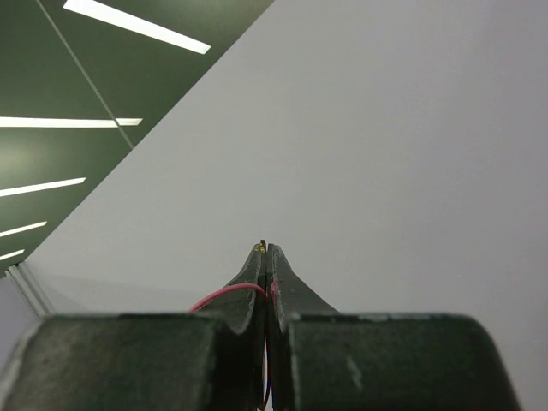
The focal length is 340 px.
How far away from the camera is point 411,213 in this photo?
1.409 ft

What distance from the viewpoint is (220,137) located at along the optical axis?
0.52m

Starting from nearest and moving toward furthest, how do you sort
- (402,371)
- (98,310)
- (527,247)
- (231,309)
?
1. (402,371)
2. (231,309)
3. (527,247)
4. (98,310)

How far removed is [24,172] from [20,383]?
11.192 feet

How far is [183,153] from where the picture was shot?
54.9 cm

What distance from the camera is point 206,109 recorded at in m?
0.52

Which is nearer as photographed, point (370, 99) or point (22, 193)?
point (370, 99)

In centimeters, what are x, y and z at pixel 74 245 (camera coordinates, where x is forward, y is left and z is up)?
(70.9, 42.2, -8.3)

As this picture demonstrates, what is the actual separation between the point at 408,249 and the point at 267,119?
0.26 metres

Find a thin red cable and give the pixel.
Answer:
(229,288)

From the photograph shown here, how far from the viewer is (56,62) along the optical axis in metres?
2.04

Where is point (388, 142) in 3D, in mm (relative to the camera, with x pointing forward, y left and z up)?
(423, -147, 81)

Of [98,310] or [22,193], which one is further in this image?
[22,193]

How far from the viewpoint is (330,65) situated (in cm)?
43.1

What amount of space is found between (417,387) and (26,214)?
13.643ft

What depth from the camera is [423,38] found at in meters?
0.38

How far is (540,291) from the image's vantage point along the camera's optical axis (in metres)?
0.39

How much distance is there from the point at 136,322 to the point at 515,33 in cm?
45.7
